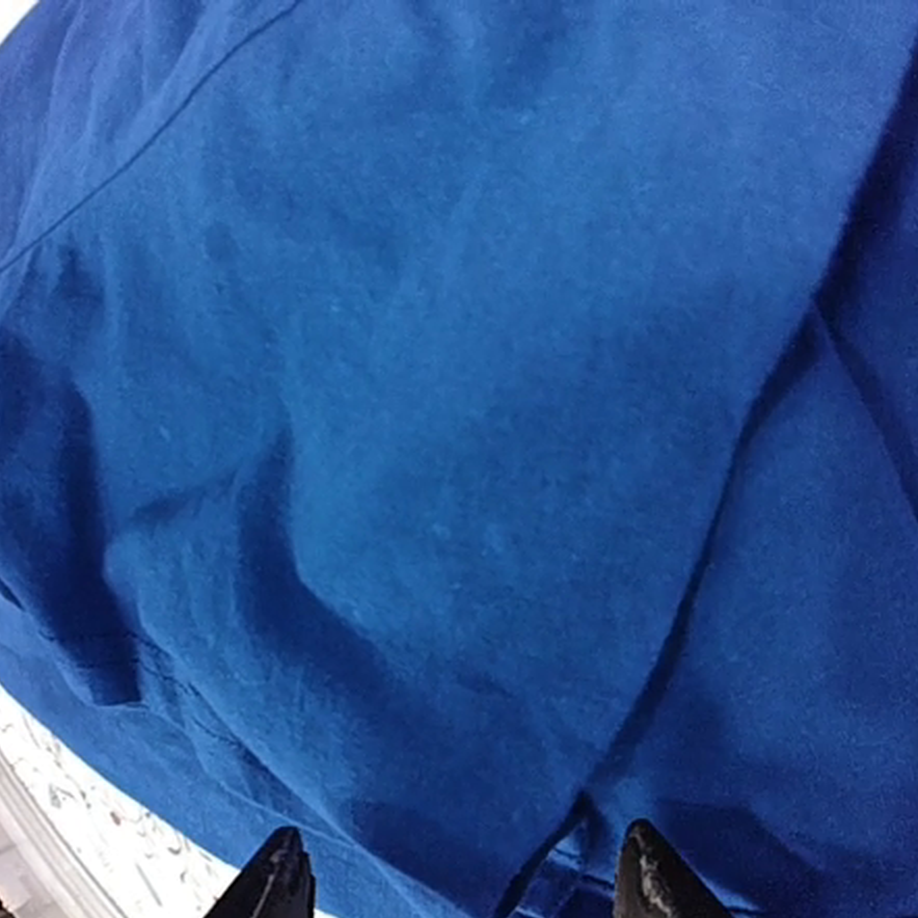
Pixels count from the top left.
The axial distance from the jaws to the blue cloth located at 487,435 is 0.8 inches.
